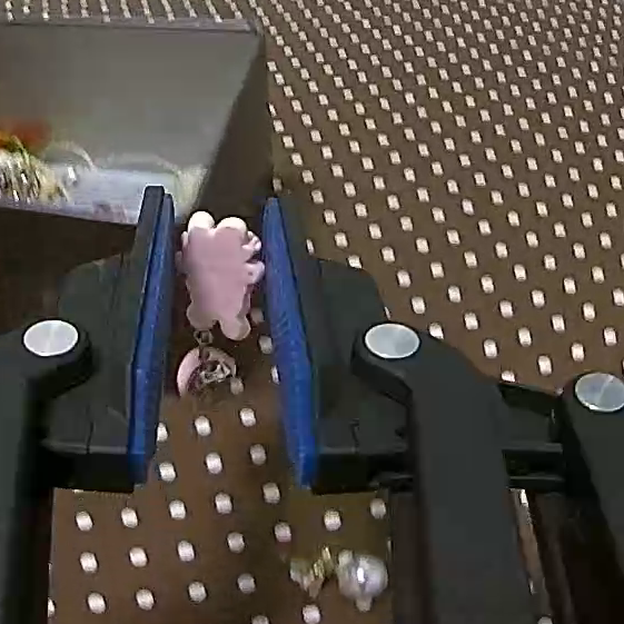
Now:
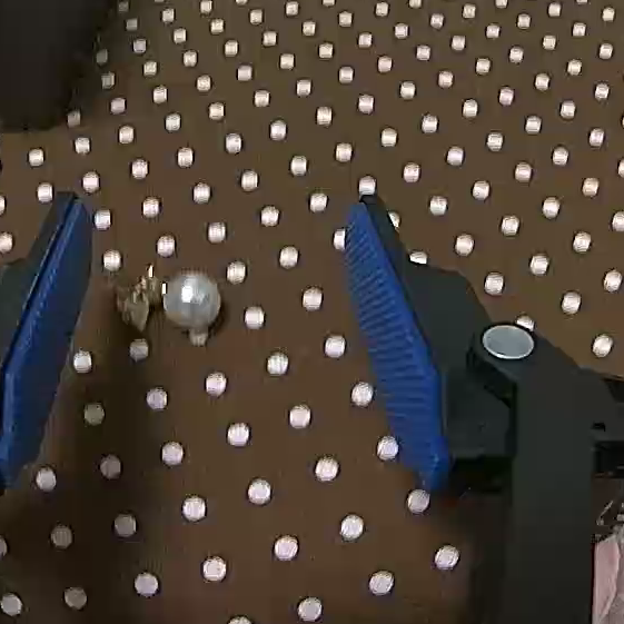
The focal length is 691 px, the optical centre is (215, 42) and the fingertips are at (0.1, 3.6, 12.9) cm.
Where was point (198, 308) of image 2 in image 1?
[368, 587]
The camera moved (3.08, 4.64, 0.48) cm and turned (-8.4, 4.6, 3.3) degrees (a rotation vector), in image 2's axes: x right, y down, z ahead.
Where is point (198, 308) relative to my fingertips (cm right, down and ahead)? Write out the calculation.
In image 1: (368, 587)
Lens distortion: too large to triangulate
Depth: about 12.3 cm
Right of the camera: about -0.3 cm
Down from the camera: about 5.0 cm
From the fingertips = (right, down, depth) - fingertips = (-0.3, 5.0, 12.3) - (0.1, 3.6, 12.9) = (-0.4, 1.4, -0.6) cm
Is that point where the fingertips would close? maybe
